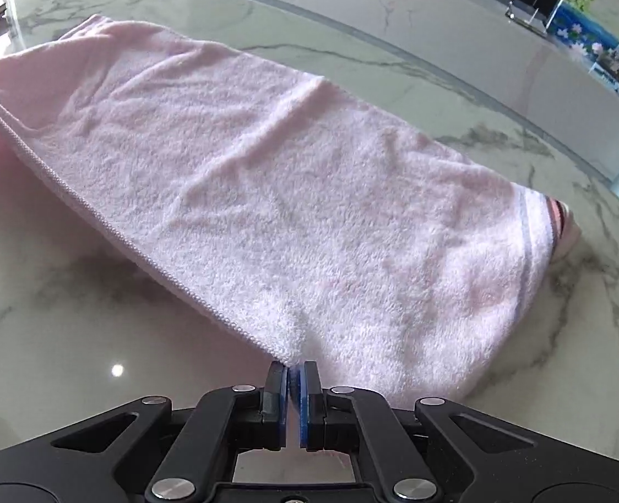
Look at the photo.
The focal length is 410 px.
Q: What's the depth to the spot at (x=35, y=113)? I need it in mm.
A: 265 mm.
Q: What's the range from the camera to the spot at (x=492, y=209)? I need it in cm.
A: 32.1 cm.
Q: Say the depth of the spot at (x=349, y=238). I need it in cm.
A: 27.2 cm.
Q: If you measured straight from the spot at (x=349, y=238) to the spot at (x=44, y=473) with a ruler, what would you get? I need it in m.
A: 0.237 m.
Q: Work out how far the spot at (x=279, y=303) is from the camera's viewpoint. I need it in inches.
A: 9.2 in.
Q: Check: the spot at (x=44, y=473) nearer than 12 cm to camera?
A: Yes.
